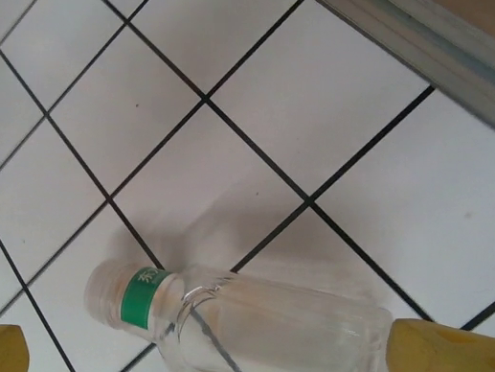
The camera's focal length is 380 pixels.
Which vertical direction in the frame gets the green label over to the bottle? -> down
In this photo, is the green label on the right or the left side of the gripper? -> left
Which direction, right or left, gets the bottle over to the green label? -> left
